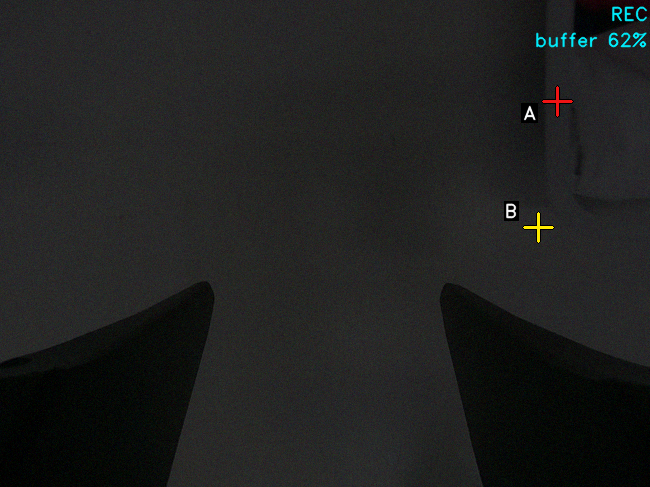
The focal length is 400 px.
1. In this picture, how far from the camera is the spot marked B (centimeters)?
Around 34 centimetres.
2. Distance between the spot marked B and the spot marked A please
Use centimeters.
Around 14 centimetres.
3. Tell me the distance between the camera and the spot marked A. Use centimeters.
Around 23 centimetres.
